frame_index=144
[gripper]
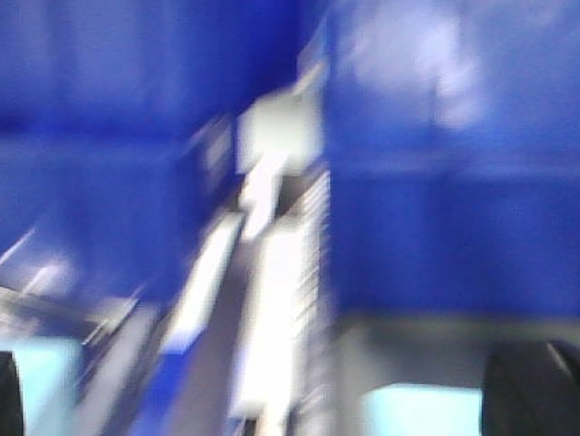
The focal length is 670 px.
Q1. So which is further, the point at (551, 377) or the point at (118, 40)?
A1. The point at (118, 40)

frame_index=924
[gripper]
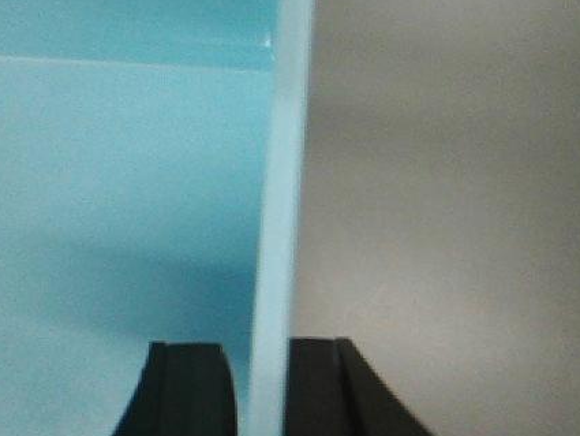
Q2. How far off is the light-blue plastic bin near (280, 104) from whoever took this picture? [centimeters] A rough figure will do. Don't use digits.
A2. Nine centimetres

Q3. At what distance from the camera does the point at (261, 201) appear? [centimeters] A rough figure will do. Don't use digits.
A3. Twenty-two centimetres

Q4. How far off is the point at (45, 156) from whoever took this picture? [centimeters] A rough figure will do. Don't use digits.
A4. Twenty centimetres

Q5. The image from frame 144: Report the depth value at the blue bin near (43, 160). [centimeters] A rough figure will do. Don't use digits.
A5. Fifty-eight centimetres

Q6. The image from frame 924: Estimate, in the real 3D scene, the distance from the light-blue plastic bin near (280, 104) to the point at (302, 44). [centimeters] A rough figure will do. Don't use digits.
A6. One centimetre

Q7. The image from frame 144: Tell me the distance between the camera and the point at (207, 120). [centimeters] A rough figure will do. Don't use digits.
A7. Sixty-five centimetres

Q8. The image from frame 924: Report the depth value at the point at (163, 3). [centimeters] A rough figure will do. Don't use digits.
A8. Seventeen centimetres

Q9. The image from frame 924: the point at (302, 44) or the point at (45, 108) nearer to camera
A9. The point at (302, 44)

